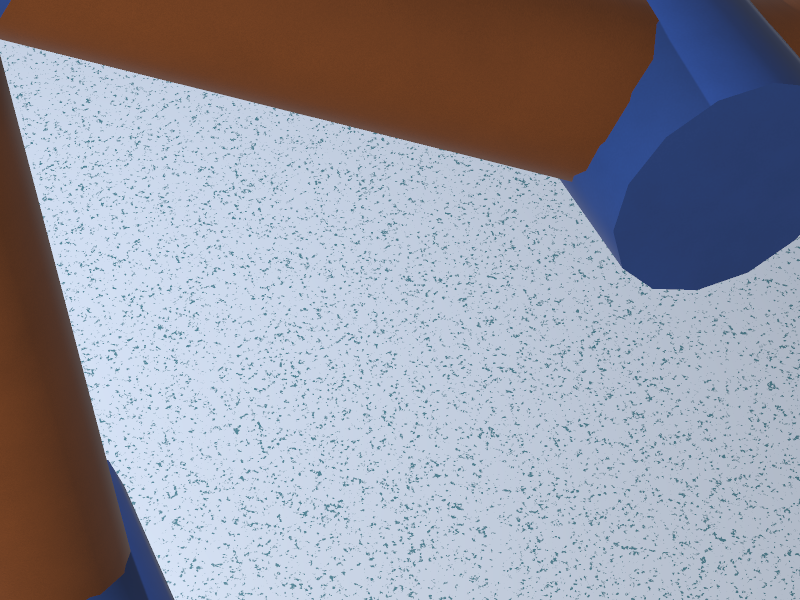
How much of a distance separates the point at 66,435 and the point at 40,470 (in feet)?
0.058

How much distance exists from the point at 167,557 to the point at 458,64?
54.6 centimetres

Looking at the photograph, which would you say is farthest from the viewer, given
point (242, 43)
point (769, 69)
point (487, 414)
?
point (487, 414)

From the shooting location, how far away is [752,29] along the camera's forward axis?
2.745ft

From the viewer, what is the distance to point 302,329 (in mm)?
1371

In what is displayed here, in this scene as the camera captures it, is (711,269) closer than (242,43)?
No

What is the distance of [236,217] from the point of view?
144.0 cm

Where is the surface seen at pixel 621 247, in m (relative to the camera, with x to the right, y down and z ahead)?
(0.086, -0.020, 0.837)

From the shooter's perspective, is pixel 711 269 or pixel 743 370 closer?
pixel 711 269

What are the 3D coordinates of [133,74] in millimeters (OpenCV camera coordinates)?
(-190, -161, 1541)

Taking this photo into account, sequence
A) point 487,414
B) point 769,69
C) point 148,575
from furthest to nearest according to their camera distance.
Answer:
point 487,414
point 148,575
point 769,69

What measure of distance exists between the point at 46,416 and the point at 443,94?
8.46 inches

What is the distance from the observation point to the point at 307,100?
776mm

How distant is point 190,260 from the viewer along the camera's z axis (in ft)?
4.638

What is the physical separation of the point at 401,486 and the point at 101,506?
371 millimetres

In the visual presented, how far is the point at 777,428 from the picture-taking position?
1309 millimetres

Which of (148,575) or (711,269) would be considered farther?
(148,575)

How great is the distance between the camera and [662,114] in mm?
809

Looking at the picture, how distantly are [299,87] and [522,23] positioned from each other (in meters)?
0.088

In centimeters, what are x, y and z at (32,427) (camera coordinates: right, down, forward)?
(-14.7, 5.1, 86.6)

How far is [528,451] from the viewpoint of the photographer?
130.0 cm

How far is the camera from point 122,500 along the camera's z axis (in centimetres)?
102.8

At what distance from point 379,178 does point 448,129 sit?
66.1 cm
